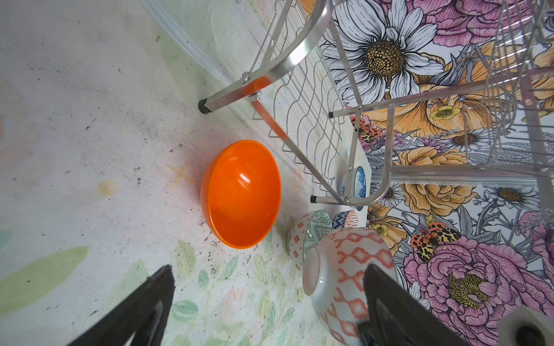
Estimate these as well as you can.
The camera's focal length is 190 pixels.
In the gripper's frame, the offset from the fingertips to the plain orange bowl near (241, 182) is 36 mm to the left, 46 mm down and 162 mm forward.
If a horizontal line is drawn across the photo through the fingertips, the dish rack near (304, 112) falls above it.
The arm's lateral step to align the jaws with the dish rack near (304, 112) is 82 mm to the right.
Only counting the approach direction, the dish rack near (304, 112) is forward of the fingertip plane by 373 mm.
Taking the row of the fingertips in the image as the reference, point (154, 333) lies below it.
